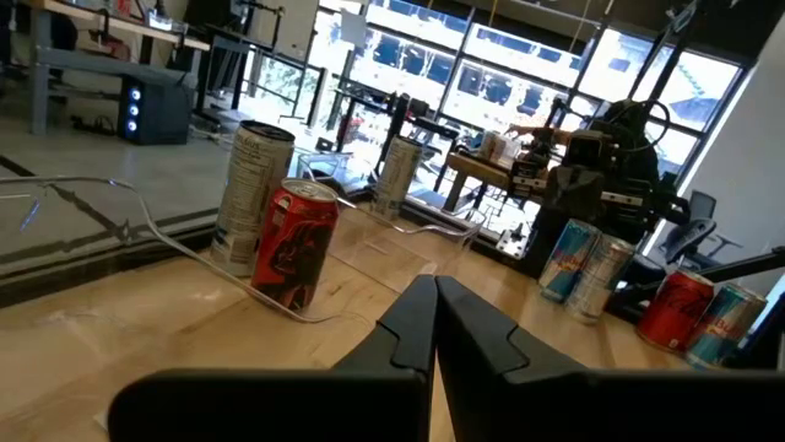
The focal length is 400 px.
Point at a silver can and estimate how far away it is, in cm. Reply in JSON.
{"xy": [263, 149], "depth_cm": 37.4}
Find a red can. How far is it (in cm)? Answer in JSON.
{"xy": [301, 220], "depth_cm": 36.3}
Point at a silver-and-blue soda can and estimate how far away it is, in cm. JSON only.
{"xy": [737, 306], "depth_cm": 59.7}
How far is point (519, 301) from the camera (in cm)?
52.2
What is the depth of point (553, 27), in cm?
324.2
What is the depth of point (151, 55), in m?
2.97
